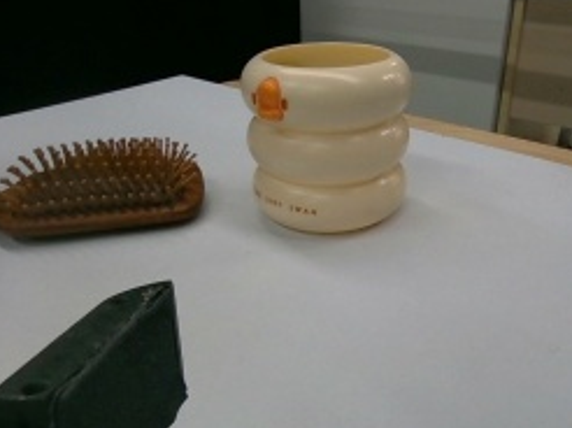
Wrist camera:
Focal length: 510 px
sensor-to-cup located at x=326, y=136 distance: 285 millimeters
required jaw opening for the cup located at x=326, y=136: 98 millimeters
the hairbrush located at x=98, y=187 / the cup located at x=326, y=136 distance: 156 millimeters
